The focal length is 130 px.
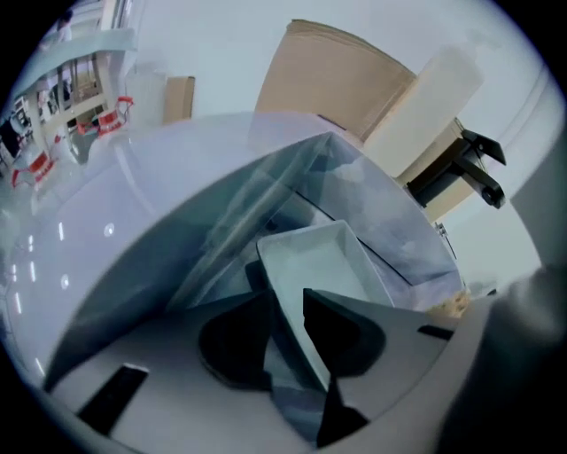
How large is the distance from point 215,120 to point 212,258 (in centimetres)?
9.0

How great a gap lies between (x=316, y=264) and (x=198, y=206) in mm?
179

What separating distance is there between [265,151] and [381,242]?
0.932 feet

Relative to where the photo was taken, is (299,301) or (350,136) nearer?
(299,301)

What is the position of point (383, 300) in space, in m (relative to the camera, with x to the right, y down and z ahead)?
(0.150, 0.116, 0.164)

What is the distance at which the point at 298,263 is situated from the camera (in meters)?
0.178

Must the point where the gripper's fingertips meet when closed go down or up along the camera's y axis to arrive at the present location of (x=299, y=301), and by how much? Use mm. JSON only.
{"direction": "down", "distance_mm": 40}

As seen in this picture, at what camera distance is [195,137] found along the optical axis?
0.047 m

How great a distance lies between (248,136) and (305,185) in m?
0.194

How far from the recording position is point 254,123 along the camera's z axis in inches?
3.04

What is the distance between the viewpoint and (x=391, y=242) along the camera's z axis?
229 mm

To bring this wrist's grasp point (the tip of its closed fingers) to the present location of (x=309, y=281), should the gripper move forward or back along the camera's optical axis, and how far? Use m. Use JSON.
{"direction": "forward", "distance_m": 0.060}

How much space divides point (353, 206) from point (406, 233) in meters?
0.117

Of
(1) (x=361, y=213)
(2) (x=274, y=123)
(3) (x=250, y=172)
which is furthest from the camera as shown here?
(1) (x=361, y=213)

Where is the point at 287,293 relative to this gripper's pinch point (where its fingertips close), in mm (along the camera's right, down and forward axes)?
(-6, 28, 40)

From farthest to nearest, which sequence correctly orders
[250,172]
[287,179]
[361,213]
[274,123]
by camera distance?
[361,213]
[287,179]
[274,123]
[250,172]

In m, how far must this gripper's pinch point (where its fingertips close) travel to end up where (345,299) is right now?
0.050

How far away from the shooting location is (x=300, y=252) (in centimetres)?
18.6

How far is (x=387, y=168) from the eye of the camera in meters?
0.158

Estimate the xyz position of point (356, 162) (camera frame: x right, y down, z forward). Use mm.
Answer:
(106, -94, 177)

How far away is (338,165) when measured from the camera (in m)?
0.193

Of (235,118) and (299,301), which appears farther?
(299,301)

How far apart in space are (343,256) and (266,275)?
0.509ft

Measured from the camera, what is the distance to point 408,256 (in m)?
0.225

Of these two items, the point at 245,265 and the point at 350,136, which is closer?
the point at 245,265

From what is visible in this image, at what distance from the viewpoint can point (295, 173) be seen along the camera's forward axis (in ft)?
0.491

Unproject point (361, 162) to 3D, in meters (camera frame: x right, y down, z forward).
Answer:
(0.112, -0.093, 0.174)
